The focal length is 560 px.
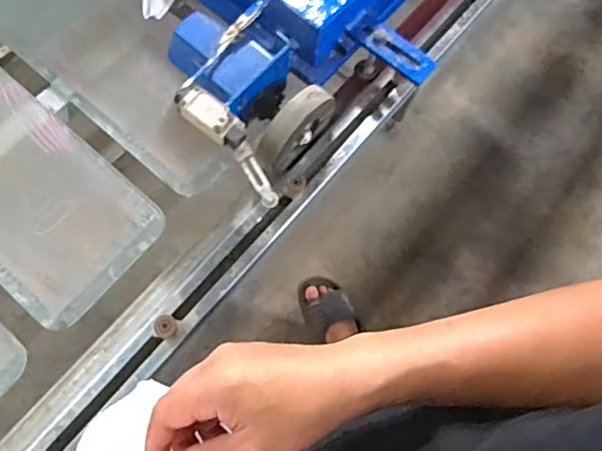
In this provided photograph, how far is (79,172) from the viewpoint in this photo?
2.410 feet

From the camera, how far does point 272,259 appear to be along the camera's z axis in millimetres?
1603

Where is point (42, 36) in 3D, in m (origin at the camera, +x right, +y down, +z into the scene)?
(-0.385, -0.282, 0.793)

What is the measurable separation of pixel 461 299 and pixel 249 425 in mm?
1320

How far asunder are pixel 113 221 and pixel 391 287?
1032 mm

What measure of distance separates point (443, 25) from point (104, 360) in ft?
2.157

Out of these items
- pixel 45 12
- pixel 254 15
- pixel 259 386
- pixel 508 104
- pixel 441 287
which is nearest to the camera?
pixel 259 386

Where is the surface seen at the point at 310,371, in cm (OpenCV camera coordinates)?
(0.5, 9.1, 36.1)

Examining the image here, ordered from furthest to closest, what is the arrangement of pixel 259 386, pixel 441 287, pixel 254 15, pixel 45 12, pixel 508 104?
pixel 508 104
pixel 441 287
pixel 45 12
pixel 254 15
pixel 259 386

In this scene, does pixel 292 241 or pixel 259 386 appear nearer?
pixel 259 386

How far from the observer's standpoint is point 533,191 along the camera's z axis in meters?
1.723

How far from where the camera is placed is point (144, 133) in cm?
75.3

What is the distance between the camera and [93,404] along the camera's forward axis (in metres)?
0.631

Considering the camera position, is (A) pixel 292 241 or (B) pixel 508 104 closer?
(A) pixel 292 241

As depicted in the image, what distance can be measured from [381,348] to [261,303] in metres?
1.210

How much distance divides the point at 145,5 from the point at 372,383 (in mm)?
686

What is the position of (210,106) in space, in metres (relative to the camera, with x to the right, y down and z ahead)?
(-0.100, -0.131, 0.599)

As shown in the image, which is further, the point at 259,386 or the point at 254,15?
the point at 254,15

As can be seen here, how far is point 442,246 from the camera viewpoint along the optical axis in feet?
5.309

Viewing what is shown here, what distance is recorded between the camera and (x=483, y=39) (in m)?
1.919

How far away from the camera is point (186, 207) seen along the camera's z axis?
1498 millimetres

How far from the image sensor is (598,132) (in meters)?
1.810

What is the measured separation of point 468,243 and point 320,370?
1339 millimetres
